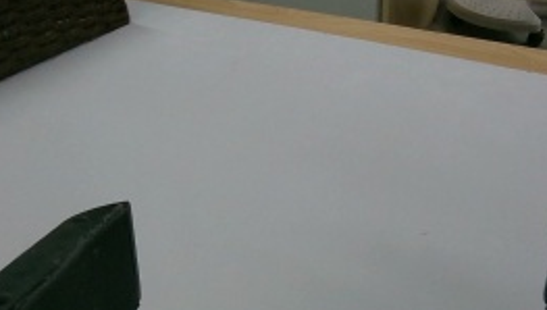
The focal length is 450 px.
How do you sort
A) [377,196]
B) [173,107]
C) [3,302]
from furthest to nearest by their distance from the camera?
[173,107], [377,196], [3,302]

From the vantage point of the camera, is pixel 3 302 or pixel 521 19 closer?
pixel 3 302

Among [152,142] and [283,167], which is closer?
[283,167]

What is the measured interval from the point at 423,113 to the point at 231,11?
336 millimetres

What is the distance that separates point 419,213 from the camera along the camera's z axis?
26.1 centimetres

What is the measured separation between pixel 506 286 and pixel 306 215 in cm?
11.5

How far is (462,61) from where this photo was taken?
1.327 ft

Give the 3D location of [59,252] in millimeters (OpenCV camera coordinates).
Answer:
(-33, 15, 71)

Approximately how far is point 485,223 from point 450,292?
0.182 feet

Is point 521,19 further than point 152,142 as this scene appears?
Yes

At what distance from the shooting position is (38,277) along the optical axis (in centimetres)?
6.5

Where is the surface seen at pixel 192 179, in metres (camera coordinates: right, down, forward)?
(-0.054, 0.017, 0.308)

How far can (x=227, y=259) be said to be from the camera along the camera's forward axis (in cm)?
25.0

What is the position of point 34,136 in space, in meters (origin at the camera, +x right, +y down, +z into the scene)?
(-0.190, -0.014, 0.374)

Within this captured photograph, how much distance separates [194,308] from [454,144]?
0.672 feet

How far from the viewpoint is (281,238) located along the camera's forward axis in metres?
0.258

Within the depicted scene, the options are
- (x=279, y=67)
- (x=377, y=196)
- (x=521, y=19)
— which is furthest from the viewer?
(x=521, y=19)

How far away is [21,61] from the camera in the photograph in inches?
18.43

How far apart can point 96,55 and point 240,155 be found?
254 millimetres

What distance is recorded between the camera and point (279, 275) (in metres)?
0.236

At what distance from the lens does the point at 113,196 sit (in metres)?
0.303

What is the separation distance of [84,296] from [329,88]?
0.335 m

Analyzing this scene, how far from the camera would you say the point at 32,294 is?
62 millimetres
